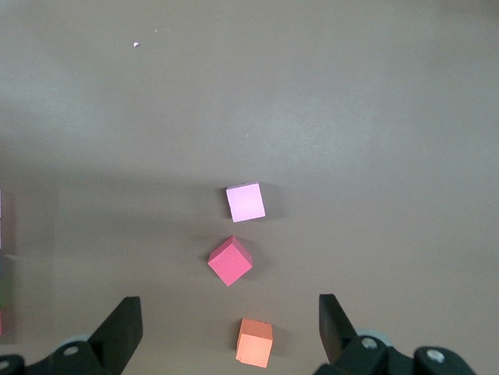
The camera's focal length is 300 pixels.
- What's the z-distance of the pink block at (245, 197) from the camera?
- 54.0 cm from the camera.
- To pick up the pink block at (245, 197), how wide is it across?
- The pink block at (245, 197): about 5.7 cm.
